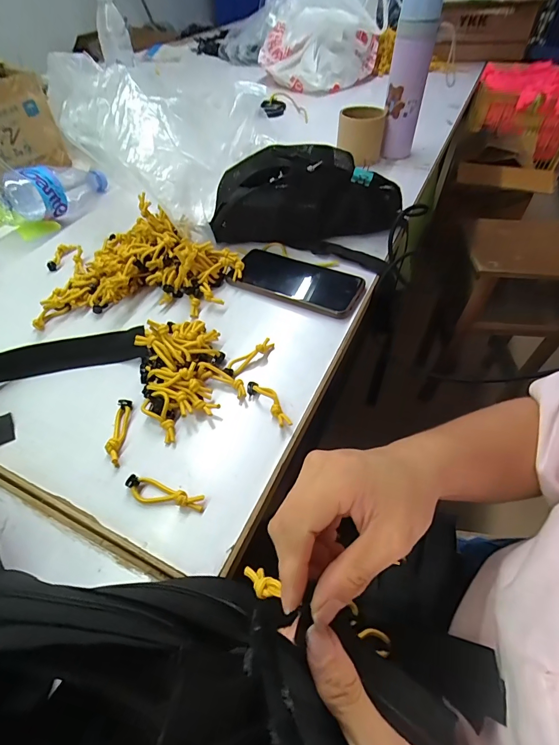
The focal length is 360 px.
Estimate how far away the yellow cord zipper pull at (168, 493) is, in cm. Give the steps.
Edge pixels: (125, 484), (205, 502)
True size parallel to the image plane ≈ 6.3 cm
Apparent size = √((205 − 125)² + (502 − 484)²) = 82 px
Depth = focal length × true size ÷ apparent size = 360 × 6.3 ÷ 82 = 27.7 cm
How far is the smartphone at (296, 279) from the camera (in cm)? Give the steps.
Edge pixels: (242, 260), (361, 295)
True size parallel to the image plane ≈ 15.4 cm
Apparent size = √((361 − 242)² + (295 − 260)²) = 124 px
Depth = focal length × true size ÷ apparent size = 360 × 15.4 ÷ 124 = 44.7 cm
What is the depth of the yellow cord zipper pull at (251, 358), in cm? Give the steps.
Edge pixels: (226, 373), (272, 342)
True size parallel to the image plane ≈ 5.6 cm
Apparent size = √((272 − 226)² + (373 − 342)²) = 55 px
Depth = focal length × true size ÷ apparent size = 360 × 5.6 ÷ 55 = 36.7 cm
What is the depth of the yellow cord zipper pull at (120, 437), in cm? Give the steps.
Edge pixels: (129, 400), (113, 464)
True size parallel to the image plane ≈ 5.8 cm
Apparent size = √((129 − 113)² + (464 − 400)²) = 66 px
Depth = focal length × true size ÷ apparent size = 360 × 5.8 ÷ 66 = 31.6 cm
